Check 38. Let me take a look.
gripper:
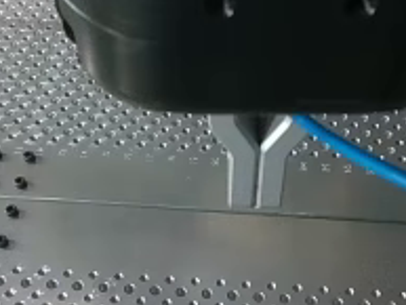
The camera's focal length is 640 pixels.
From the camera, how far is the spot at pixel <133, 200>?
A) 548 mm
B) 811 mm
A) 548 mm
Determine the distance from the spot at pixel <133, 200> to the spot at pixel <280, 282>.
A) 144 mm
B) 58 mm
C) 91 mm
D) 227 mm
A) 144 mm
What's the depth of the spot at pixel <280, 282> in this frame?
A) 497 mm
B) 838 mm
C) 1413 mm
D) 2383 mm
A) 497 mm
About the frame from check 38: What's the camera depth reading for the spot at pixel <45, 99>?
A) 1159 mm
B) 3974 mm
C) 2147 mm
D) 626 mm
D) 626 mm
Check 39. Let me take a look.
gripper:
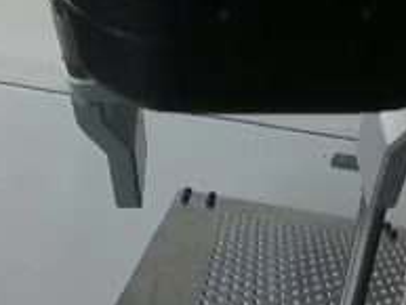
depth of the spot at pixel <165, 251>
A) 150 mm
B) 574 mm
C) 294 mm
B) 574 mm
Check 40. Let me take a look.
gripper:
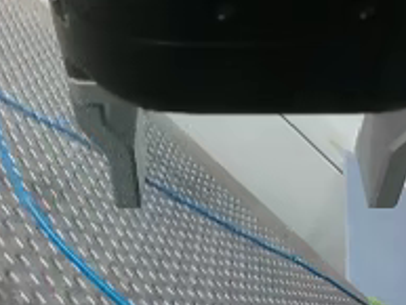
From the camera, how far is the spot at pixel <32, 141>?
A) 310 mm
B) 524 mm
B) 524 mm
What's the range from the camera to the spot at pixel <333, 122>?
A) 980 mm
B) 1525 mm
B) 1525 mm
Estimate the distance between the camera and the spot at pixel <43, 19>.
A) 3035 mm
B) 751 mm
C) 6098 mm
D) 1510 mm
B) 751 mm
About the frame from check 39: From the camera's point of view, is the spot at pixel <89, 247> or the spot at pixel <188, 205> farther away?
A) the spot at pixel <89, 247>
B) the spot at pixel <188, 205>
A) the spot at pixel <89, 247>
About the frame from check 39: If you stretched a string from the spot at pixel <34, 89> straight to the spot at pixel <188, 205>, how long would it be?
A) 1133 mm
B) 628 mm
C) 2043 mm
B) 628 mm
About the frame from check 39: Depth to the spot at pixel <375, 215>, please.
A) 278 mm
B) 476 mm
A) 278 mm
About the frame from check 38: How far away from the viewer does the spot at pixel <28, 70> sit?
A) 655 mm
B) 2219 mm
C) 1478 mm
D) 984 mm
A) 655 mm
